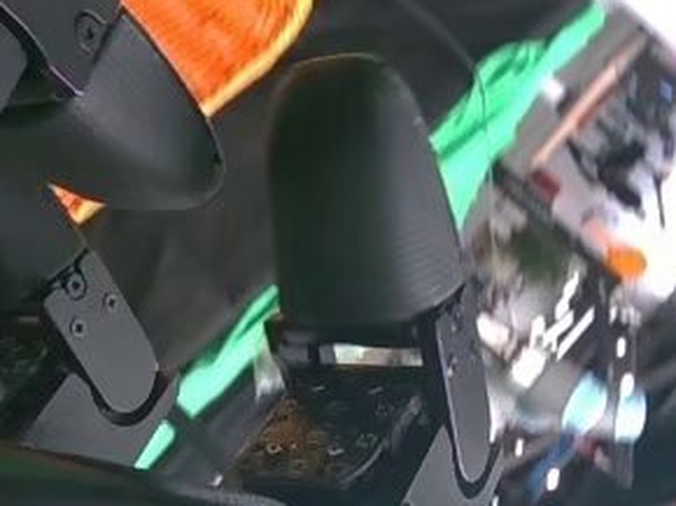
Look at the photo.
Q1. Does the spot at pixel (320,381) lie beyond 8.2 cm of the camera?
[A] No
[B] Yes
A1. [B] Yes

